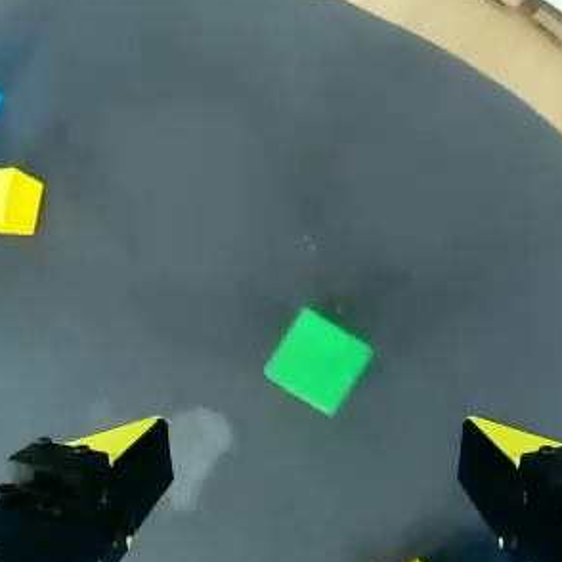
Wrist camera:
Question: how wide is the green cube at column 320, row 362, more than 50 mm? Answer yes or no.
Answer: no

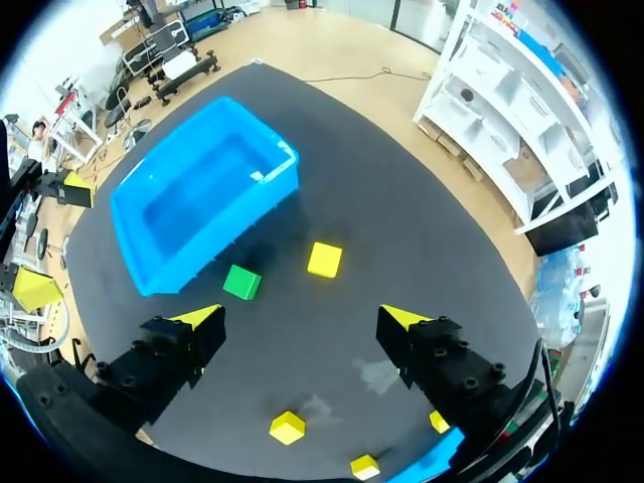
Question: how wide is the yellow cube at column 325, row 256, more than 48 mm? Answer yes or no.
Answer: no

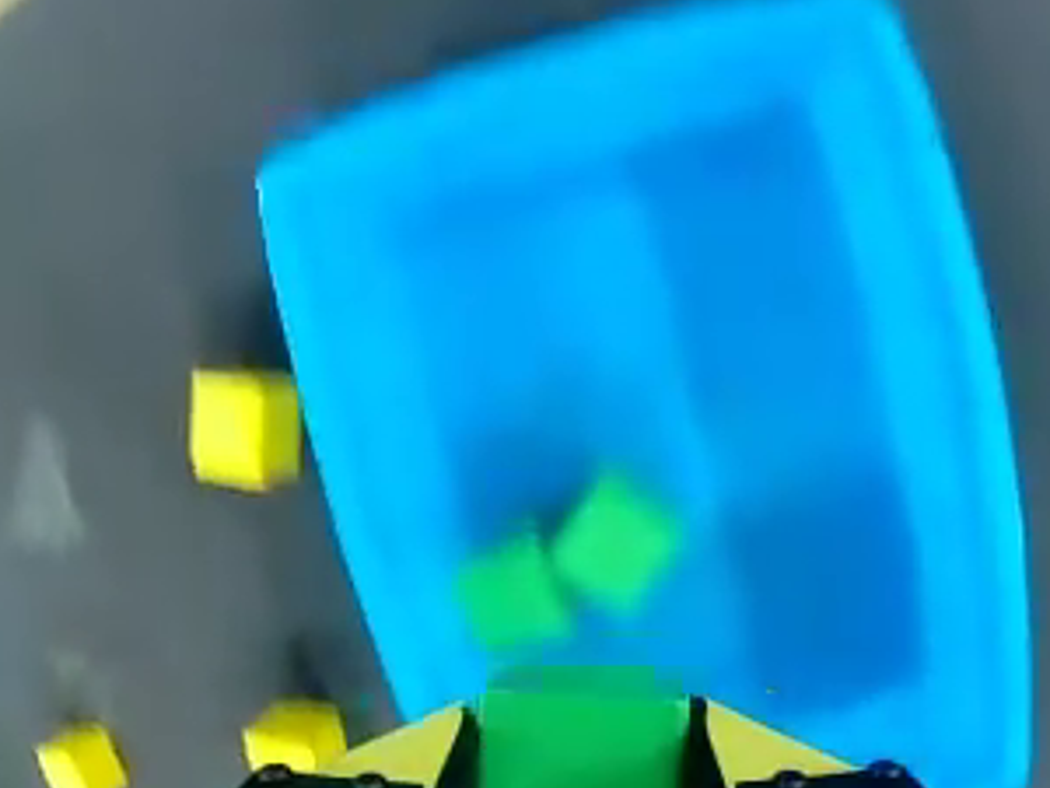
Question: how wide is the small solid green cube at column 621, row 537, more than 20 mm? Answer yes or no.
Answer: yes

